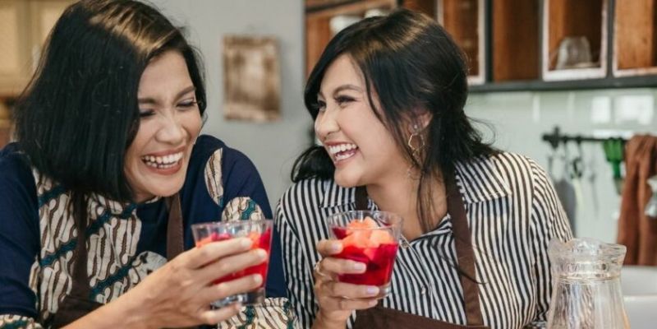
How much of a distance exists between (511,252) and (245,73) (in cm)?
376

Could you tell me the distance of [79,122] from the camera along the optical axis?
159 cm

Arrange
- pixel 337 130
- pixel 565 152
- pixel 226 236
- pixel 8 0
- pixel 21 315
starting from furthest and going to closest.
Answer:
pixel 8 0 > pixel 565 152 > pixel 337 130 > pixel 21 315 > pixel 226 236

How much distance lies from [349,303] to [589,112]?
90.4 inches

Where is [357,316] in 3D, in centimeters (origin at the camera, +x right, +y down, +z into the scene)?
(7, 37, 185)

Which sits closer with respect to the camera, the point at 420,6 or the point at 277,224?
the point at 277,224

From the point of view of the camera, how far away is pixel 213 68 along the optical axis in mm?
5418

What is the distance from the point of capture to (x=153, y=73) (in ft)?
5.16

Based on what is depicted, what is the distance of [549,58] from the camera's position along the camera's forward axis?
3.23 metres

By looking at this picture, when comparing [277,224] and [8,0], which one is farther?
[8,0]

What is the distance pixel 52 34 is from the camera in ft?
5.28

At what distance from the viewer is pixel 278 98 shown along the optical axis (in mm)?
5555

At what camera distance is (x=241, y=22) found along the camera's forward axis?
549 centimetres

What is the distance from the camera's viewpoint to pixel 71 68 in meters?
1.57

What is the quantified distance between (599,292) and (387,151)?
0.75 m

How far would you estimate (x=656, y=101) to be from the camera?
3.13 meters

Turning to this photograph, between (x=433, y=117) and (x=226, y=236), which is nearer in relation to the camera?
(x=226, y=236)

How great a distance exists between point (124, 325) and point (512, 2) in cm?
263

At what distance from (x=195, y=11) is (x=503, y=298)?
157 inches

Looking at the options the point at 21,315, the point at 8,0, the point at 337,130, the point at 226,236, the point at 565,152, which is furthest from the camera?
the point at 8,0

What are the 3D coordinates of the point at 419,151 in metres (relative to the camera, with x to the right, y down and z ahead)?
(0.24, -0.03, 1.97)

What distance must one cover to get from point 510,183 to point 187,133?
883mm

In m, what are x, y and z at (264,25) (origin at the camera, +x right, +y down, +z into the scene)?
(-0.47, -1.02, 5.57)
